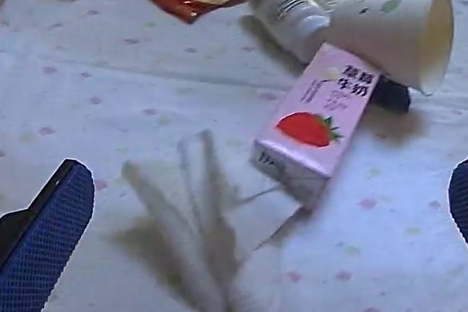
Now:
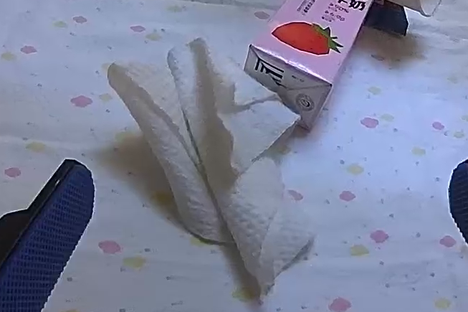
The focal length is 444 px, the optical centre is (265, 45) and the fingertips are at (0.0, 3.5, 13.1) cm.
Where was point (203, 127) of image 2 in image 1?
[210, 218]
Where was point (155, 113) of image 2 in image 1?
[165, 206]
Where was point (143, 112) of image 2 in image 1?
[155, 203]
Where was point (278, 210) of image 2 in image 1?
[276, 295]
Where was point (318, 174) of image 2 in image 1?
[316, 256]
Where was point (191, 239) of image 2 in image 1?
out of view
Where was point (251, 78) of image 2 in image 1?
[255, 170]
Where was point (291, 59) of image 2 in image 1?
[293, 151]
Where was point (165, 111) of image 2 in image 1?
[175, 205]
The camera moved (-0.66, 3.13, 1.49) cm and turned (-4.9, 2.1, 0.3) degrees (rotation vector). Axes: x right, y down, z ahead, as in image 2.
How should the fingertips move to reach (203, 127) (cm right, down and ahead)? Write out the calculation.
In image 1: (210, 218)
Lens distortion: too large to triangulate
Depth: about 19.5 cm
Right of the camera = (x - centre x) * depth / focal length = (203 - 265) * 19.5 / 444 = -2.7 cm
Down from the camera = (y - centre y) * depth / focal length = (127 - 45) * 19.5 / 444 = 3.6 cm
From the fingertips = (right, down, depth) - fingertips = (-2.7, 3.6, 19.5) - (0.0, 3.5, 13.1) = (-2.7, 0.1, 6.4) cm
If I closed now, would that point be between the fingertips? no
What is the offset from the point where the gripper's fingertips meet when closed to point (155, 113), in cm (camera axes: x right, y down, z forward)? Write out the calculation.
In image 1: (165, 206)
Lens distortion: too large to triangulate
Depth: about 19.1 cm
Right of the camera: about -4.9 cm
Down from the camera: about 3.0 cm
From the fingertips = (right, down, depth) - fingertips = (-4.9, 3.0, 19.1) - (0.0, 3.5, 13.1) = (-4.9, -0.5, 6.0) cm
If I closed now, would that point be between the fingertips? no
